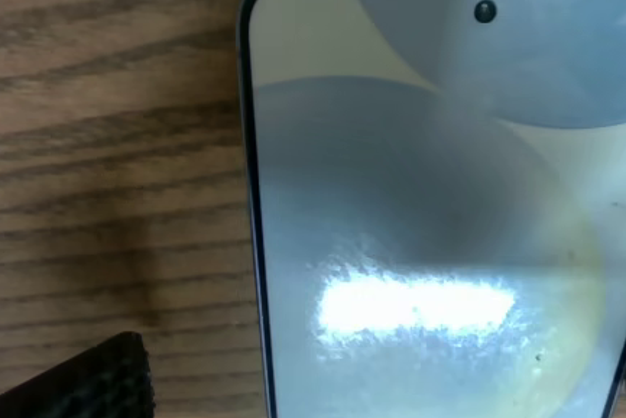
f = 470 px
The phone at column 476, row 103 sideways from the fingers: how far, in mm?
right 17 millimeters
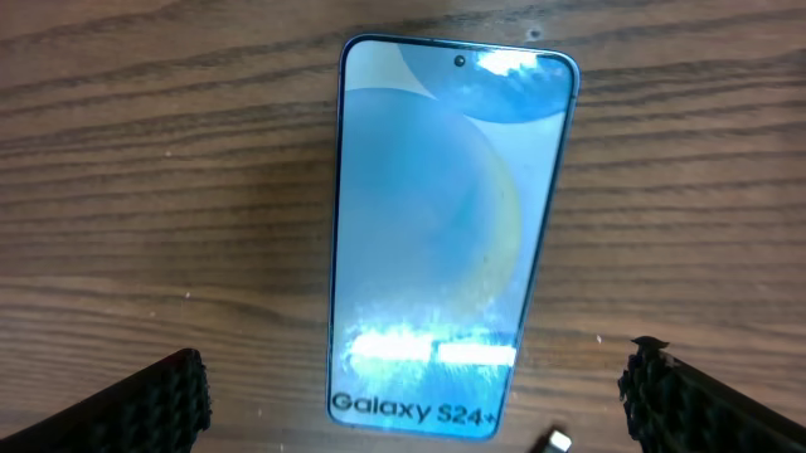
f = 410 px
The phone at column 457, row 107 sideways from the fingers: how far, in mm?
right 18 millimeters
